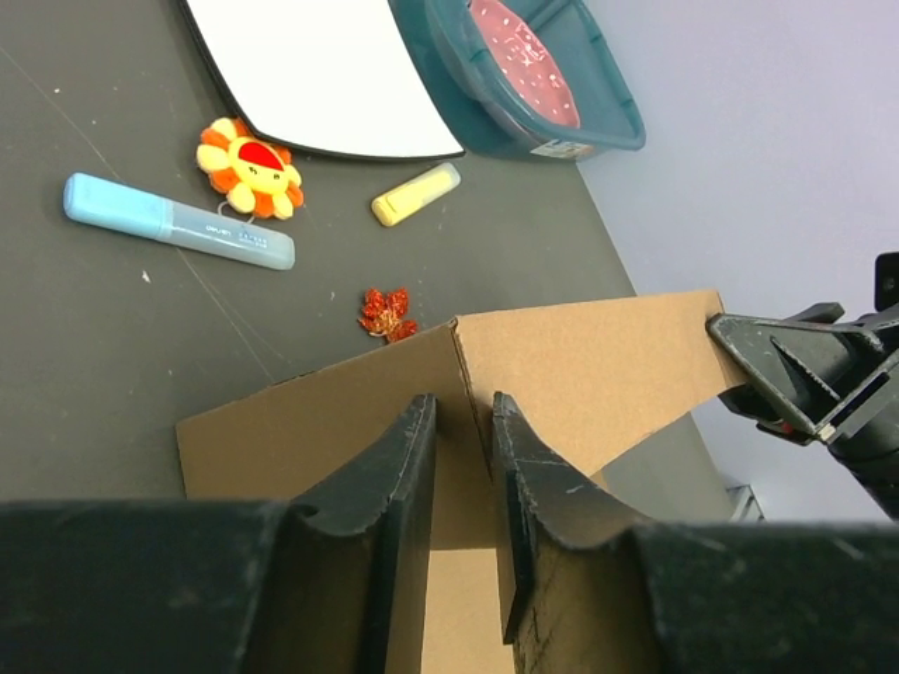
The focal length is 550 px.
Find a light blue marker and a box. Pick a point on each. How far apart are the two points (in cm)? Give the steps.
Light blue marker: pixel (99, 202), depth ≈ 25.7 cm
Box: pixel (635, 361), depth ≈ 22.9 cm
Gap across the image ≈ 25.5 cm
Depth gap = 25.7 - 22.9 = 2.8 cm
Distance = sqrt(gap across the image^2 + depth gap^2) = sqrt(25.5^2 + 2.8^2) = 25.7 cm
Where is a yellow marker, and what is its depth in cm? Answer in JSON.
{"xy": [413, 195], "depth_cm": 43.2}
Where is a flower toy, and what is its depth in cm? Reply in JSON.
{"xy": [250, 172], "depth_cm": 32.2}
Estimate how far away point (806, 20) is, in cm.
60.6
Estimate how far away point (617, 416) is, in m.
0.204
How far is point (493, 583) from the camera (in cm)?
36.5
